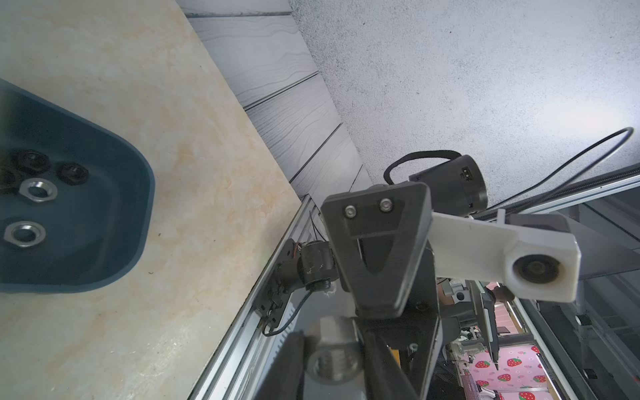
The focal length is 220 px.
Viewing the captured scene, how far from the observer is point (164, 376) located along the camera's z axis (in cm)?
27.3

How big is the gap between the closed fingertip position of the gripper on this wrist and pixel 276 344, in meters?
0.403

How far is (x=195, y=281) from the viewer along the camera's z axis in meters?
0.342

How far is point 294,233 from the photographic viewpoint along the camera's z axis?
61.4cm

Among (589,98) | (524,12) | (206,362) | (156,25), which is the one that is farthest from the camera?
(589,98)

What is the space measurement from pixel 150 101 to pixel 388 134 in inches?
21.59

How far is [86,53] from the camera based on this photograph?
312 mm

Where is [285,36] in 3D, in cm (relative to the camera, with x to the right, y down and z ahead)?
(-10.5, -41.3, 56.1)

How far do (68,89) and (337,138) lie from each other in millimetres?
541

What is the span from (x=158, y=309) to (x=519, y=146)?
85.1cm

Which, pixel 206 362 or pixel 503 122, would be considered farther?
pixel 503 122

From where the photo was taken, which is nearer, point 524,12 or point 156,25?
point 156,25

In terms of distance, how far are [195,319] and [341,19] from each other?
65.6 cm

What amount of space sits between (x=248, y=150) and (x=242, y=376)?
17.43 inches

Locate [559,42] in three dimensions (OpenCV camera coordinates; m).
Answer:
(0.504, -0.348, 0.489)

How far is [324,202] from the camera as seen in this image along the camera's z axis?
137mm

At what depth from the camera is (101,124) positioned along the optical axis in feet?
0.983

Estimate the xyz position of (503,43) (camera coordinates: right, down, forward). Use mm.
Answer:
(396, -358, 505)

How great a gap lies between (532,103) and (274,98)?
0.663 metres

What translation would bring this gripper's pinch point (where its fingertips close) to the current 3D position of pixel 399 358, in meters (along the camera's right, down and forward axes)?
(0.046, 0.038, 0.050)

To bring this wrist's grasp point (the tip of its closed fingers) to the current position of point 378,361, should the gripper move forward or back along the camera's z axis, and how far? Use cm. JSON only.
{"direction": "back", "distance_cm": 2.2}

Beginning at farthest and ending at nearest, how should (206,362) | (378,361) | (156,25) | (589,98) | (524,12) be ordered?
(589,98)
(524,12)
(156,25)
(206,362)
(378,361)

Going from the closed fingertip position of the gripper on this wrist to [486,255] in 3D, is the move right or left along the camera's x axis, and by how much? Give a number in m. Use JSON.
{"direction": "right", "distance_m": 0.102}

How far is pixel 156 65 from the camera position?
40.3 centimetres

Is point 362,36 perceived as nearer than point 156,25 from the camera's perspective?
No

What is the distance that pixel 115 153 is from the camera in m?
0.260

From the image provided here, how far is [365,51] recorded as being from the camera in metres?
0.559
